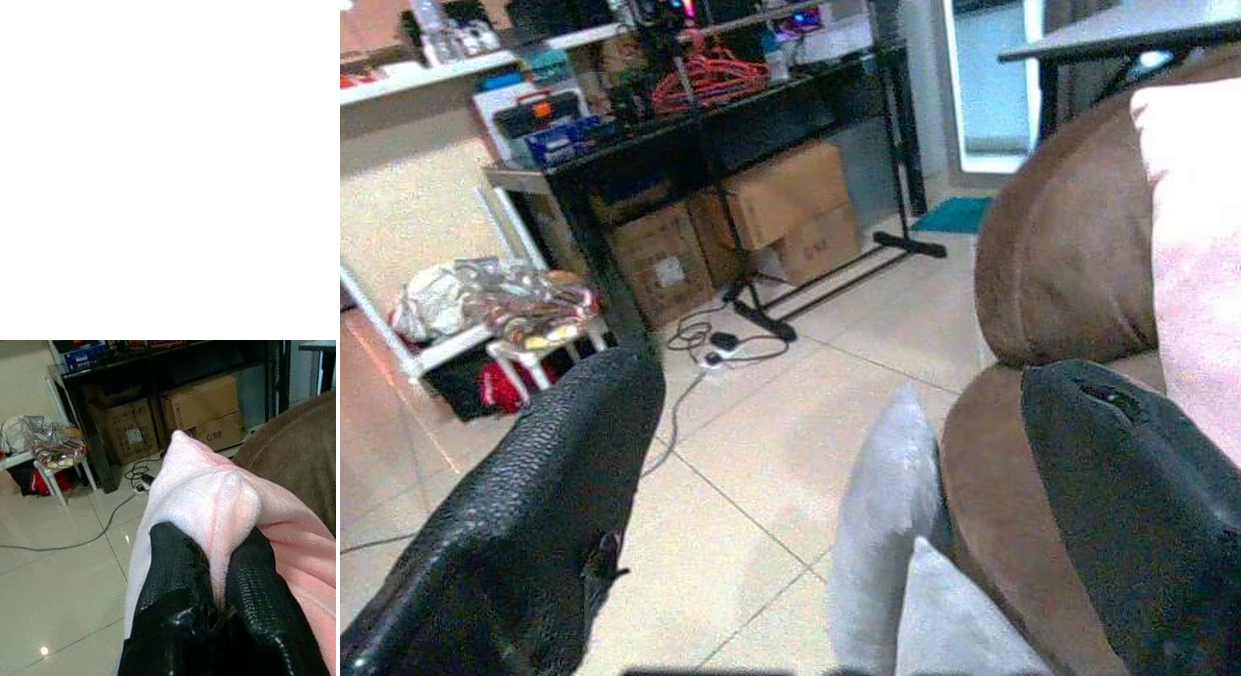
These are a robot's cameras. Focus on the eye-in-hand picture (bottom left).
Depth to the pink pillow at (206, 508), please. Looks like 0.078 m.
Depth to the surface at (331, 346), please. Looks like 0.811 m.
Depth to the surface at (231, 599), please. Looks like 0.063 m.
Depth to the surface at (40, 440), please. Looks like 1.639 m.
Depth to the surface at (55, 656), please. Looks like 1.034 m.
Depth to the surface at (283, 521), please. Looks like 0.117 m.
